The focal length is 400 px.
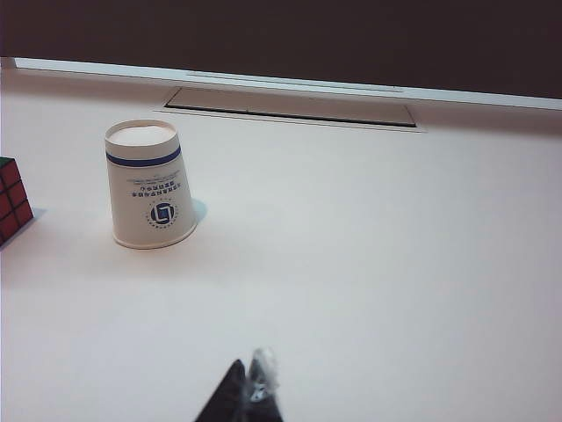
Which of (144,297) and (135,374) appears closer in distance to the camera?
(135,374)

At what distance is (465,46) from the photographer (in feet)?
2.072

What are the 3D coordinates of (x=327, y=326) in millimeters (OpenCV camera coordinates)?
(28, 79, 272)

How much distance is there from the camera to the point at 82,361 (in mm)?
239

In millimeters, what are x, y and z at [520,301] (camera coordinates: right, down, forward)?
(176, 69, 303)

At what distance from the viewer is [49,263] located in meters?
0.306

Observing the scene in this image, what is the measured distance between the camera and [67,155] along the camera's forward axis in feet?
1.478

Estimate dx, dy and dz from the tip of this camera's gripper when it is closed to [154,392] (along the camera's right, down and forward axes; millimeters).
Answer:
(-65, 65, 130)

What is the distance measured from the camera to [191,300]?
11.19 inches

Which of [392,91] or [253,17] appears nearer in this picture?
[253,17]

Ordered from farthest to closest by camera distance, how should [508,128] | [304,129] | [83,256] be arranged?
[508,128], [304,129], [83,256]

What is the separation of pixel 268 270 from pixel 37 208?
22.2 centimetres

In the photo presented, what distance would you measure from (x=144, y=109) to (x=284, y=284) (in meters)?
0.398

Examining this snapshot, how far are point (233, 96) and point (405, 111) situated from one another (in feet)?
0.916

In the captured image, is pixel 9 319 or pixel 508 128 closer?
pixel 9 319

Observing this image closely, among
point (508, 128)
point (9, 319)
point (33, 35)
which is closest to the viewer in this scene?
point (9, 319)

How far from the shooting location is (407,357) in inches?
10.05

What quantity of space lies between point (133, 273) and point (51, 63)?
586 mm

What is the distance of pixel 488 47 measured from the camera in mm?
630

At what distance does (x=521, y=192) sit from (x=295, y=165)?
0.253m

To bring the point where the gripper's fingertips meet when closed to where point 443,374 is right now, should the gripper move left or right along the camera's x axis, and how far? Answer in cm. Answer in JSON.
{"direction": "right", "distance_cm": 10.5}

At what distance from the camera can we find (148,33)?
2.118 feet

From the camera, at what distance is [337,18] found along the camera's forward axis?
2.024 feet

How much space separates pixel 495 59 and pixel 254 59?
15.25 inches

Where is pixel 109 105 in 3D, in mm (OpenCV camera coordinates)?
(-256, -150, 581)

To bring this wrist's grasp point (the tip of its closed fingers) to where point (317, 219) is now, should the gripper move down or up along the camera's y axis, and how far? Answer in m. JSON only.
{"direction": "up", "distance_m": 0.028}

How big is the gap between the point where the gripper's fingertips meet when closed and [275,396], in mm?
149
